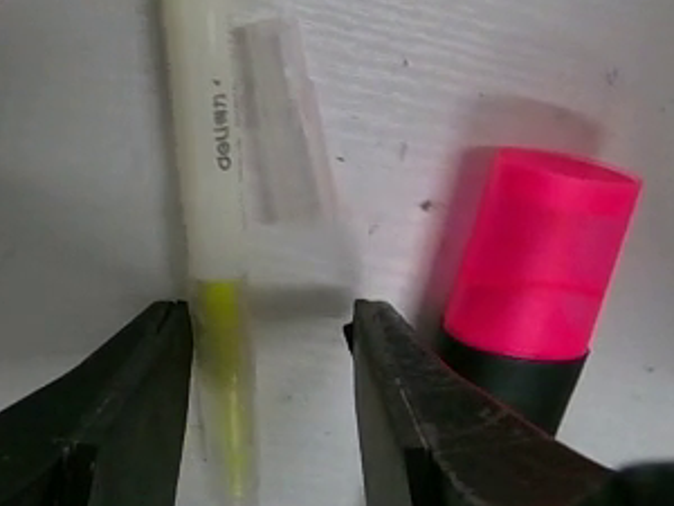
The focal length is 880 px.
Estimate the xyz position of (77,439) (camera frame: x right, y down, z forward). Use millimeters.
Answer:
(-25, 18, 86)

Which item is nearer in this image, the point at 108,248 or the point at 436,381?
the point at 436,381

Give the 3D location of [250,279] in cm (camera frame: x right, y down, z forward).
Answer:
(-1.5, 0.5, 15.3)

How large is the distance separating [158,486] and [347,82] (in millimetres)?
69

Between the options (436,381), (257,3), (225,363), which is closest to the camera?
(436,381)

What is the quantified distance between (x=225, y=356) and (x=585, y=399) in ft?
0.240

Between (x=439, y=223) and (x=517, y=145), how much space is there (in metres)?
0.019

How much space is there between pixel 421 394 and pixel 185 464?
7.9 cm

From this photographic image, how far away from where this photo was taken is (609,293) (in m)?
0.169

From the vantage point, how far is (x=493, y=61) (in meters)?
0.146

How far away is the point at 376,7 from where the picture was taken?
13.9 cm

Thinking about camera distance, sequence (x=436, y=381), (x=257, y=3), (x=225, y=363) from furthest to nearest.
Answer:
(x=225, y=363)
(x=257, y=3)
(x=436, y=381)

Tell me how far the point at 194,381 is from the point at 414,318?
0.041m

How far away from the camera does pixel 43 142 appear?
0.136 m

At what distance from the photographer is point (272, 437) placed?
166 mm

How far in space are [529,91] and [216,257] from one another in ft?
0.196

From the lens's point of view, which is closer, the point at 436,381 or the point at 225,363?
the point at 436,381

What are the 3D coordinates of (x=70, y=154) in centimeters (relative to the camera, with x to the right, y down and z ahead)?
(-4.2, -1.6, 13.8)

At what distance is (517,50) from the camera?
146mm

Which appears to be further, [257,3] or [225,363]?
[225,363]

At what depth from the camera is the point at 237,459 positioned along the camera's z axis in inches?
6.48

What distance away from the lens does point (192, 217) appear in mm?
145

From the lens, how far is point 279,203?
0.148 metres
